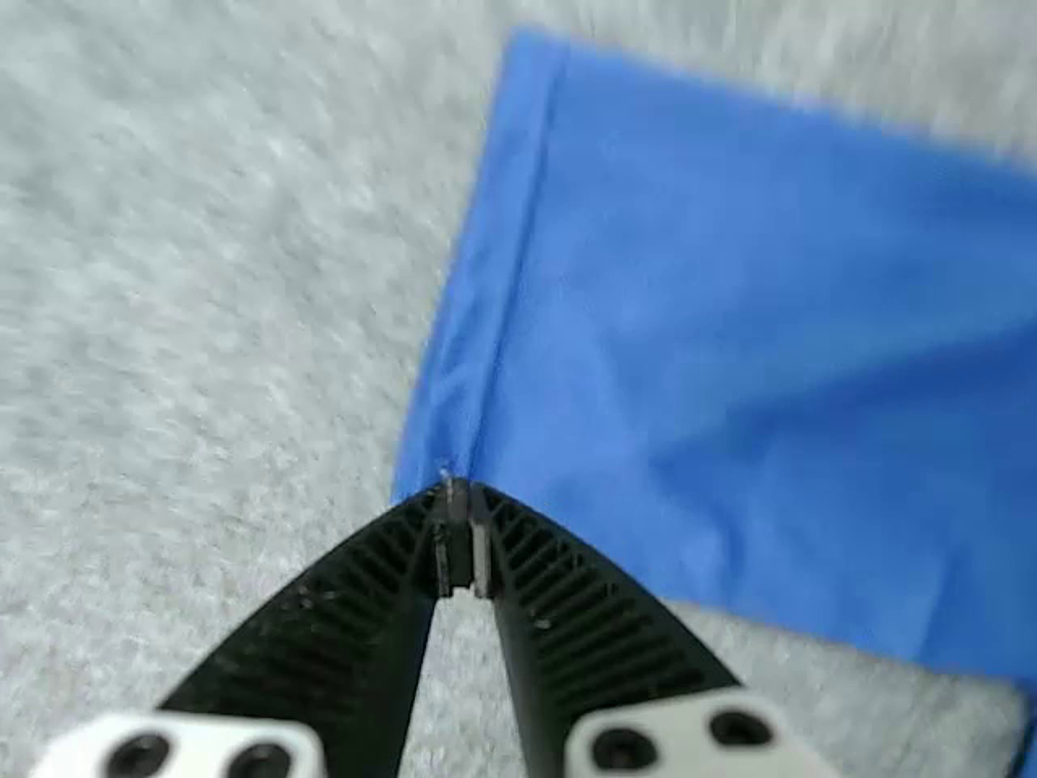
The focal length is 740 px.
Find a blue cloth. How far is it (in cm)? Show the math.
Location: (736, 331)
Edges: (708, 604), (839, 121)
Size in pixels = sqrt((839 - 708)^2 + (604 - 121)^2) = 500 px
Real size: about 14.8 cm
Distance = focal length * real size / size in pixels = 740 * 14.8 / 500 = 21.9 cm
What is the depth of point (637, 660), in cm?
8.6
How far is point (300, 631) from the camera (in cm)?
9.1
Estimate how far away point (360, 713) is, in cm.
7.9
